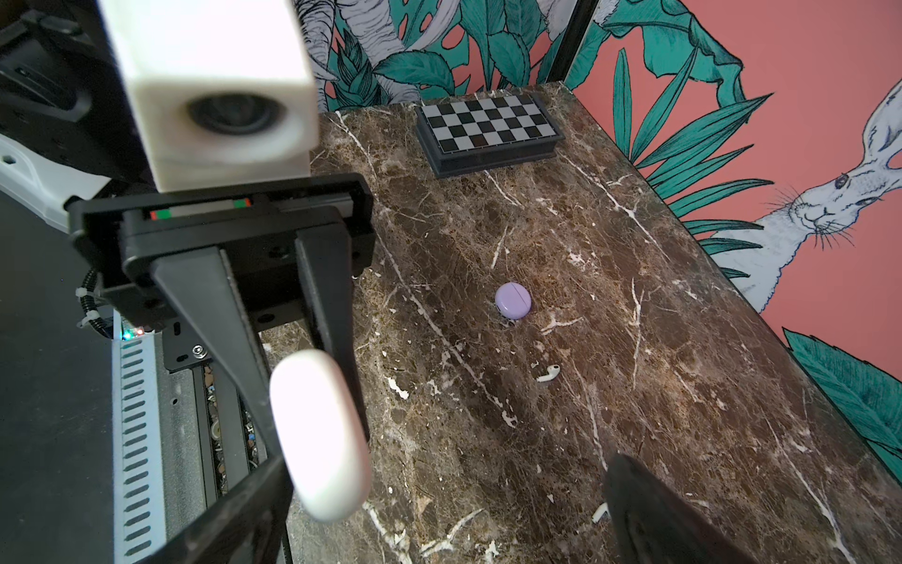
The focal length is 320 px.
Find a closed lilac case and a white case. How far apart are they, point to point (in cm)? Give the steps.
Closed lilac case: at (512, 300), depth ≈ 42.7 cm
White case: at (320, 435), depth ≈ 8.5 cm
Offset in the image plane ≈ 12.5 cm
Depth offset = 42.7 − 8.5 = 34.2 cm
Straight-line distance = √(offset in the image plane² + depth offset²) = √(12.5² + 34.2²) = 36.4 cm
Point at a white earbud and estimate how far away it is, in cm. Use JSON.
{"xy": [550, 375], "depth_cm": 40.5}
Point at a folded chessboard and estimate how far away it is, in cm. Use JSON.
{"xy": [487, 129], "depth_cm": 55.1}
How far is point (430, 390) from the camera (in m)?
0.377
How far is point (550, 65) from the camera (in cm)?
74.5
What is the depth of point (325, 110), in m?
0.606
